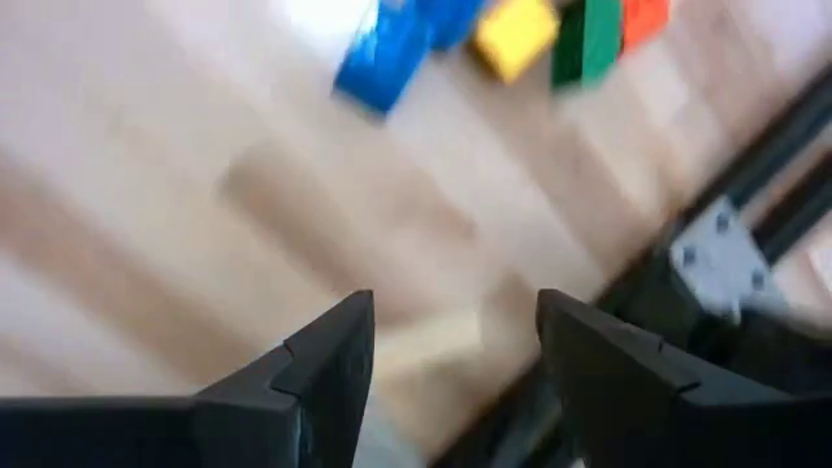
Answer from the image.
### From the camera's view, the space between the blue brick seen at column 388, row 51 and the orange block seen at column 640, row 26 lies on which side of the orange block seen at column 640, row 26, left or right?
left

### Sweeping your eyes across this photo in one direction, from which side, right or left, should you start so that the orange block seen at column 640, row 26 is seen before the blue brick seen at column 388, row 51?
right

